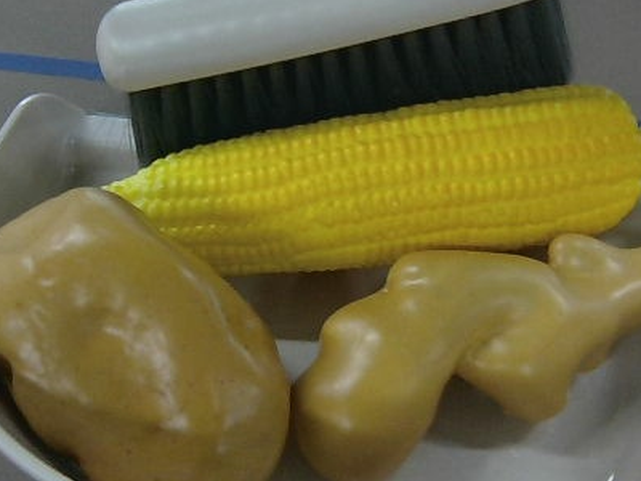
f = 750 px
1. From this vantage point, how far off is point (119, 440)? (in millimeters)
about 167 millimeters
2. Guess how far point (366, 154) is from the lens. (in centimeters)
about 21.7 centimeters
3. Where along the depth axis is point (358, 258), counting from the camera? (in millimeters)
about 224 millimeters
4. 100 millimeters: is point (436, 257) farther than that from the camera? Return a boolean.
true
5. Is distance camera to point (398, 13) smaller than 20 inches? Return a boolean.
true
